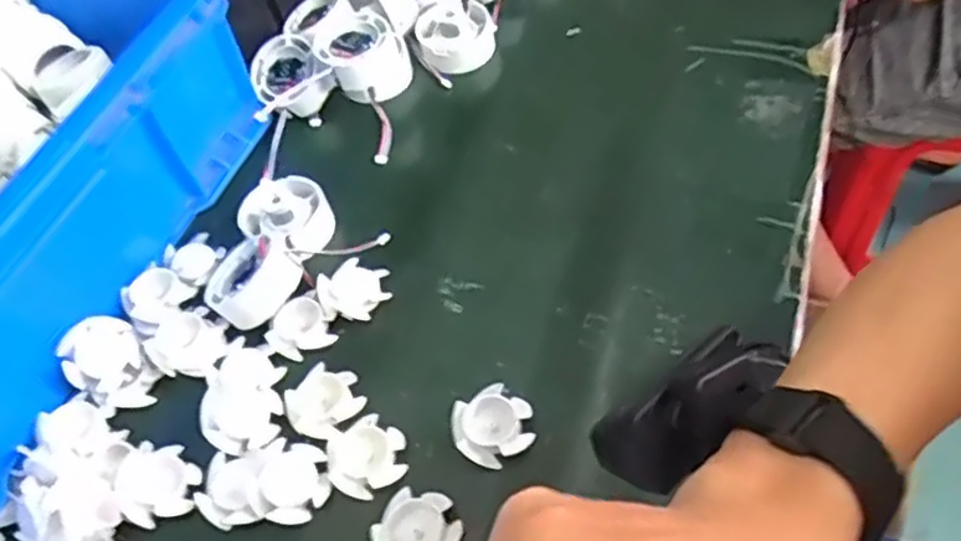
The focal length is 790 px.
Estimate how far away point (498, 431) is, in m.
0.401
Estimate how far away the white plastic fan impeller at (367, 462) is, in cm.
41.0
